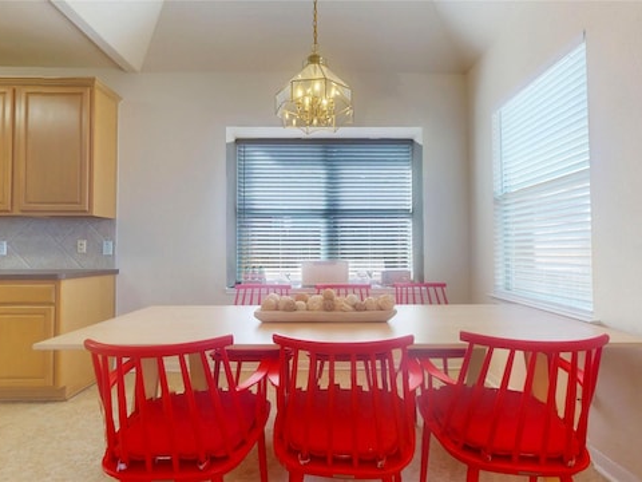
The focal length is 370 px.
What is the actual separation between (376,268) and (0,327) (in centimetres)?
288

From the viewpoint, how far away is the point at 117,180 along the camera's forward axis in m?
3.17

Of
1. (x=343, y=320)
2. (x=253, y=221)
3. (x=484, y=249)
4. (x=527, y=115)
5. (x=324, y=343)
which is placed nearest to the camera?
(x=324, y=343)

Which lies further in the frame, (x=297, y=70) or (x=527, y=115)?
(x=297, y=70)

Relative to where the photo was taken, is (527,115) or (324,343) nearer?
(324,343)

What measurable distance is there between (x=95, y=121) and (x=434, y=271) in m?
2.98

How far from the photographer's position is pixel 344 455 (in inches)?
44.0

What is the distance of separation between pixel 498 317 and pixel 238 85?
2.75 metres

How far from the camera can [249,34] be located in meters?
2.97

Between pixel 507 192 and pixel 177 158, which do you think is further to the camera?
pixel 177 158

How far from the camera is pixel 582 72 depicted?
72.4 inches

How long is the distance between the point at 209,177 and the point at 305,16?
149cm

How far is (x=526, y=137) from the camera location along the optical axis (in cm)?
238

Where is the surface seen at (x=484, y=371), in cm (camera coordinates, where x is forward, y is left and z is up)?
(112, -49, -39)

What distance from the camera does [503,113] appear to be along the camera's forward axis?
2.69 m

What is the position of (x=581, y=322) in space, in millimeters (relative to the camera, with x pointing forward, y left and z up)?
(1700, -1192, -371)

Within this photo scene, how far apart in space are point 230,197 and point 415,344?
259cm

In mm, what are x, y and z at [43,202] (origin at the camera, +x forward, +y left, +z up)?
(2801, 2082, 285)

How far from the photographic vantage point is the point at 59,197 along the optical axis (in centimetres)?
280

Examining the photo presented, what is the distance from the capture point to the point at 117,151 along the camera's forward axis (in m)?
3.18

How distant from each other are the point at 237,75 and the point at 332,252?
1.78 metres

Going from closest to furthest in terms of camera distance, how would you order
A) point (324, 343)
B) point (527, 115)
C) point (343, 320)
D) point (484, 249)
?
point (324, 343) < point (343, 320) < point (527, 115) < point (484, 249)

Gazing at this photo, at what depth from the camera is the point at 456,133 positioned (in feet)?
10.8
